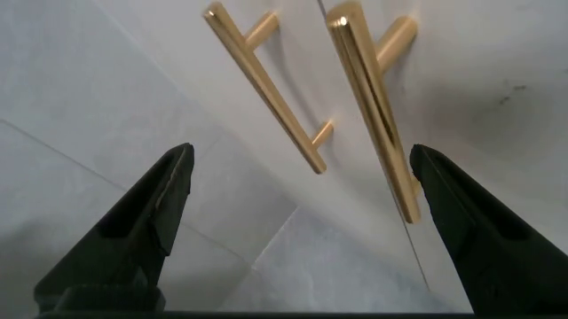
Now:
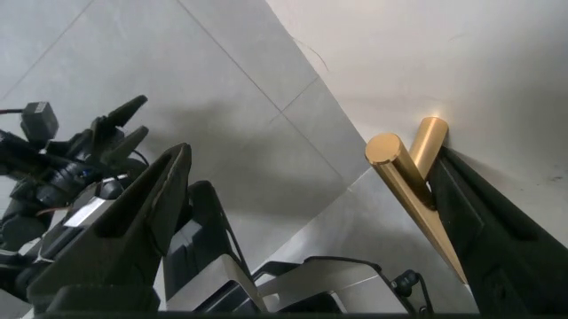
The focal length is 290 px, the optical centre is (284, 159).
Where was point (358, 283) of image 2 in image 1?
out of view
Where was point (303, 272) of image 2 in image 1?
out of view
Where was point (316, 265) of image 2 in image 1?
out of view
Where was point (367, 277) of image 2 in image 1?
out of view
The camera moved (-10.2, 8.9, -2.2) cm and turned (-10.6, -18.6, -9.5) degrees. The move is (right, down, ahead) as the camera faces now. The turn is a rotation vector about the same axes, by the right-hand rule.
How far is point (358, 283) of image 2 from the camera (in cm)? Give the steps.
Match in image 1: out of view, so can't triangulate
Depth by eye ≈ 71.1 cm
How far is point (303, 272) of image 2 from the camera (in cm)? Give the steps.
Match in image 1: out of view, so can't triangulate
Depth by eye ≈ 77.1 cm
